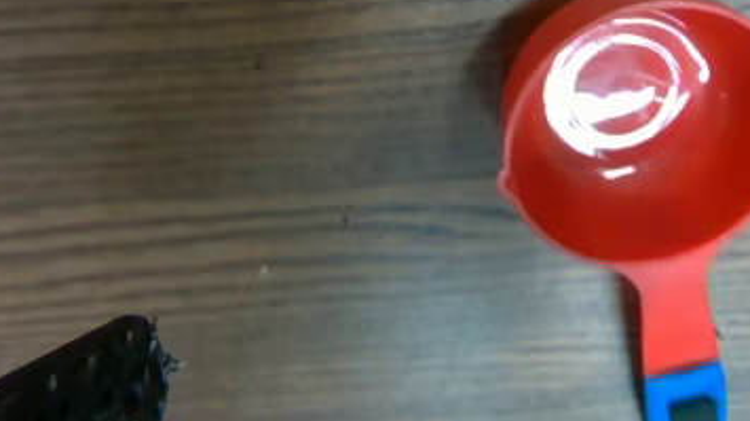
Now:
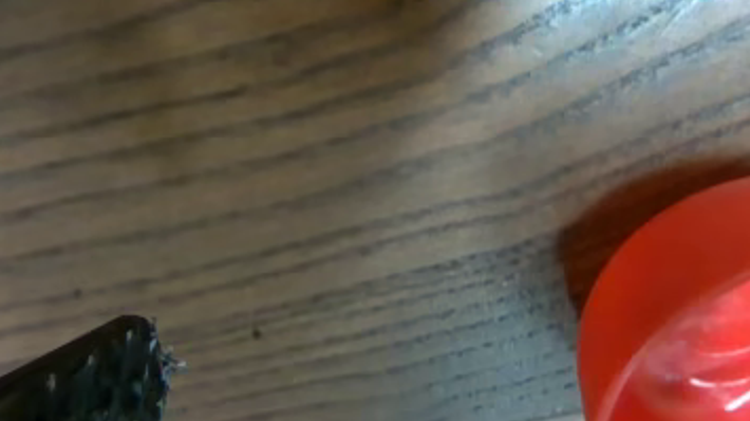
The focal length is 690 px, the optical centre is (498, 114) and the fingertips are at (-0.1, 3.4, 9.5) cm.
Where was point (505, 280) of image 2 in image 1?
[458, 52]
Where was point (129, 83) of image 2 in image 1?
out of view
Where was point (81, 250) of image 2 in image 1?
out of view
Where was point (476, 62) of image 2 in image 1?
out of view
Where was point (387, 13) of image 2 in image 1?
out of view
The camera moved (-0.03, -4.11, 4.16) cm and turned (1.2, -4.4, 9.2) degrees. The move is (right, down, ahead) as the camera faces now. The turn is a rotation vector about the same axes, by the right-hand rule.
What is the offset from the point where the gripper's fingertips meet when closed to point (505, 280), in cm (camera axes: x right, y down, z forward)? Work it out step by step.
In image 1: (458, 52)
Lens distortion: small
Corrected for the turn = (458, 52) rotated by (-1.2, 4.4, -9.2) degrees = (503, 70)
Shift in y = 70 - 280 = -210 px
Pixels from centre = 70 - 114 = -44 px
Depth = (focal length * move down - pixels from centre * move ahead) / shift = (690 * (-4.11) - (-44) * 4.16) / (-210) = (-2835.9 - (-183.04)) / (-210) = -2652.86 / (-210) = 12.6 cm
Right of the camera = (x - centre x) * depth / focal length = (505 - 498) * 12.6 / 690 = 0.1 cm
Down from the camera = (y - centre y) * depth / focal length = (280 - 114) * 12.6 / 690 = 3.0 cm
Offset = (right, down, depth) - fingertips = (0.1, 3.0, 12.6) - (-0.1, 3.4, 9.5) = (0.2, -0.4, 3.1) cm
Would the fingertips close on that exact spot? no
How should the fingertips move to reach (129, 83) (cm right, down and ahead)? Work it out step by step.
In image 1: out of view, so can't triangulate
Depth by eye ≈ 11.2 cm
Right of the camera = (x - centre x) * depth / focal length = (129 - 498) * 11.2 / 690 = -6.0 cm
Down from the camera = (y - centre y) * depth / focal length = (83 - 114) * 11.2 / 690 = -0.5 cm
Offset = (right, down, depth) - fingertips = (-6.0, -0.5, 11.2) - (-0.1, 3.4, 9.5) = (-5.9, -3.9, 1.7) cm
Would the fingertips close on that exact spot? no
